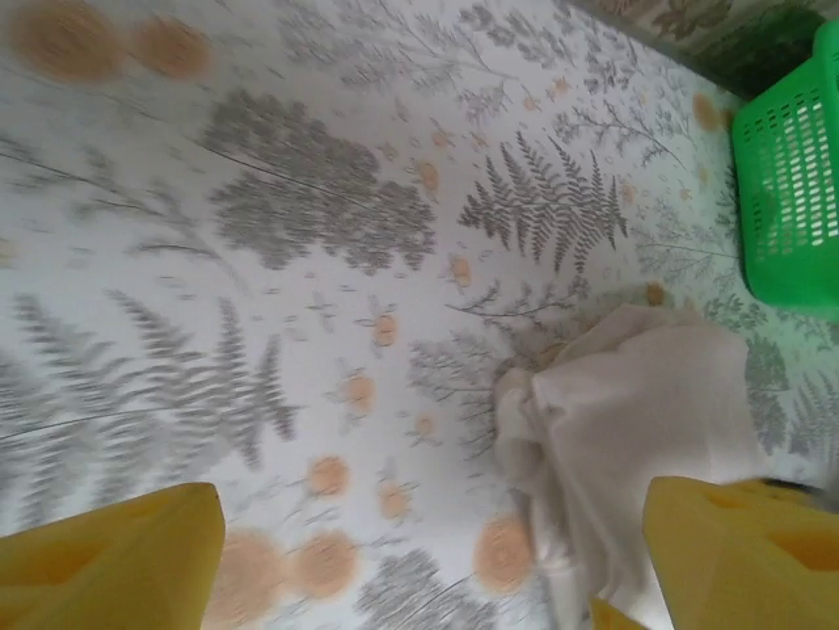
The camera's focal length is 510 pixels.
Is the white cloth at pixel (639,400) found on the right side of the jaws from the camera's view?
Yes
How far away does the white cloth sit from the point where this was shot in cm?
It's roughly 29.6 cm from the lens.
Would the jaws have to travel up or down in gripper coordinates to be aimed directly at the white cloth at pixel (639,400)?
Go down.
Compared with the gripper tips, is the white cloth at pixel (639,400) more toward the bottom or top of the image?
The white cloth at pixel (639,400) is nearer the top of the image than the gripper tips.
